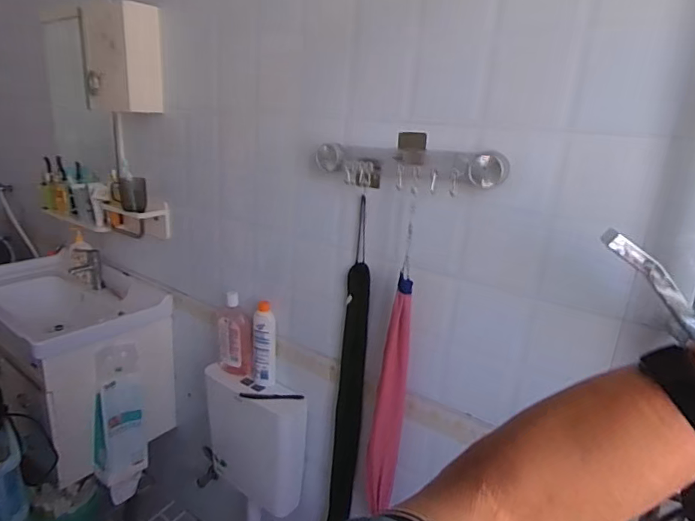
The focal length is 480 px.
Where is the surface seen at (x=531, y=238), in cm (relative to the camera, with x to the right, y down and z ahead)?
(33.1, -4.1, 89.2)

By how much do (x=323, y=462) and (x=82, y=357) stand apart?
79.1 centimetres

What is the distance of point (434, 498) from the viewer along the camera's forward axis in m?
0.313

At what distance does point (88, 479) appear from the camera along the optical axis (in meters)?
1.538

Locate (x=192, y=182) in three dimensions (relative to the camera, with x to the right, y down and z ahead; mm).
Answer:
(-469, -236, 1398)

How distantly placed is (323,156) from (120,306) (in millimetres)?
1036

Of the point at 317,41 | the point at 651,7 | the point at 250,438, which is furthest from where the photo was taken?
the point at 250,438

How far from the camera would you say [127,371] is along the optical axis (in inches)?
58.30

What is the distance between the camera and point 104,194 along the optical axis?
154.4cm

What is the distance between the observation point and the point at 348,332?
1.168 metres

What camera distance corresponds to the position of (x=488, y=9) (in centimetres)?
84.3

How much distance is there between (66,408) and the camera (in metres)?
1.385

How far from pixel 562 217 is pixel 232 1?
3.109ft

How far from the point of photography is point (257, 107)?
47.26 inches

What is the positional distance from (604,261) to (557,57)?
346 mm

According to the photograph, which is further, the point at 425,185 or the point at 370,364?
the point at 370,364

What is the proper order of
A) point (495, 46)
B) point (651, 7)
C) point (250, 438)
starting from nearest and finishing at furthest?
point (651, 7), point (495, 46), point (250, 438)

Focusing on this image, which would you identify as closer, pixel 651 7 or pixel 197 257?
pixel 651 7

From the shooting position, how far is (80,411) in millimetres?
1429

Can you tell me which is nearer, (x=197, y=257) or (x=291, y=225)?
(x=291, y=225)

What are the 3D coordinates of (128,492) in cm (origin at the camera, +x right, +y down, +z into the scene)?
(-74.1, 78.6, 155.1)

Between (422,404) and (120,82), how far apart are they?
1266mm

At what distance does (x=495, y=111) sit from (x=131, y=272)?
1.367 m
